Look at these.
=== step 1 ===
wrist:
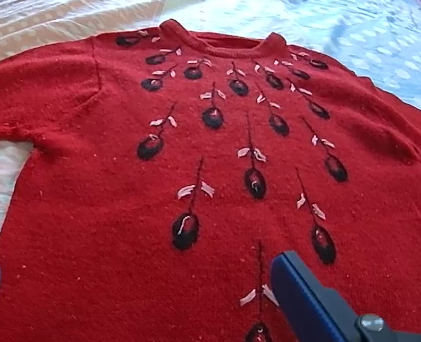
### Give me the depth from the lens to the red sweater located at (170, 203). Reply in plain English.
About 0.218 metres from the camera.

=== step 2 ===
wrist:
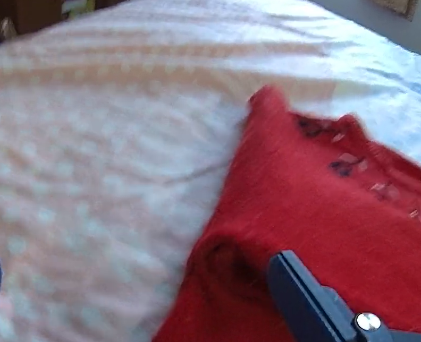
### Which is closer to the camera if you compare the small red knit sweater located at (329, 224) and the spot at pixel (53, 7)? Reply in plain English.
The small red knit sweater located at (329, 224), I think.

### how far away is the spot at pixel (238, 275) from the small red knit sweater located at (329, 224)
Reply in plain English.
Approximately 0.071 metres.

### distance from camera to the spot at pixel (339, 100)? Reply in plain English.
0.392 metres, roughly.

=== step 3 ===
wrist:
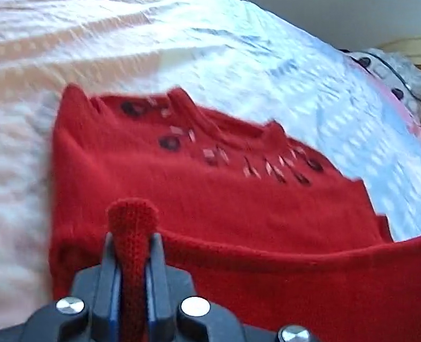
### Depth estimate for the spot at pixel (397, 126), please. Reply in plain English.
Somewhere near 0.921 metres.

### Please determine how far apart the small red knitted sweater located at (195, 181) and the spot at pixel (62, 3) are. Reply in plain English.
That's roughly 0.388 metres.

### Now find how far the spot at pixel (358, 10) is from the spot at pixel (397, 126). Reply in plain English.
Roughly 1.573 metres.

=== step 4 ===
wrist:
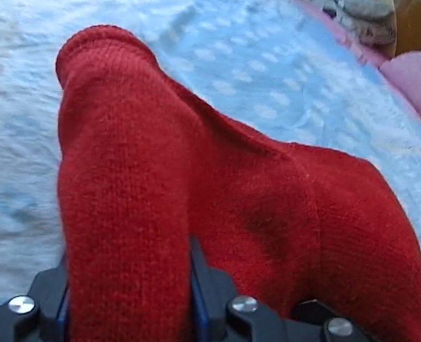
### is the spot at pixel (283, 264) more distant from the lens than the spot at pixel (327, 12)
Nope

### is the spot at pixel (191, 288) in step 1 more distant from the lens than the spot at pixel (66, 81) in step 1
Nope

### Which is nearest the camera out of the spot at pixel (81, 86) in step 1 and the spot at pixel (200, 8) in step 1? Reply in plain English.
The spot at pixel (81, 86) in step 1 is in front.

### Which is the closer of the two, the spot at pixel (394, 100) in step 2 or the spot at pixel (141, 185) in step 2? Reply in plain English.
Going with the spot at pixel (141, 185) in step 2.

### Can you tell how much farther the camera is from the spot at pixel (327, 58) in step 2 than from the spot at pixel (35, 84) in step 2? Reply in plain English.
0.292 metres, approximately.

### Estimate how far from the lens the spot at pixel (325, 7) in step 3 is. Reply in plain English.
2.072 metres or so.

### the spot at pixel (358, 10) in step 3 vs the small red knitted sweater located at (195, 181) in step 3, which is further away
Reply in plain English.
It's the spot at pixel (358, 10) in step 3.

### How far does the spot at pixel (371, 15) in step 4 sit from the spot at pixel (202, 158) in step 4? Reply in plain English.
Straight line: 1.499 metres.

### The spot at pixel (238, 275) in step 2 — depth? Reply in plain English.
Around 0.156 metres.

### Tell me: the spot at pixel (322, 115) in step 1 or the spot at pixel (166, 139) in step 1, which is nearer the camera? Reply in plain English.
The spot at pixel (166, 139) in step 1.

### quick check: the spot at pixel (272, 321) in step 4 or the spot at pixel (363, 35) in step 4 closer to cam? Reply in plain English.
The spot at pixel (272, 321) in step 4, I think.

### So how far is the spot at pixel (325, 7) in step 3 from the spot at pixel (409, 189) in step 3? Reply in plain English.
I get 1.983 metres.

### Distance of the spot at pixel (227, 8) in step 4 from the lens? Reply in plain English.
Looks like 0.634 metres.

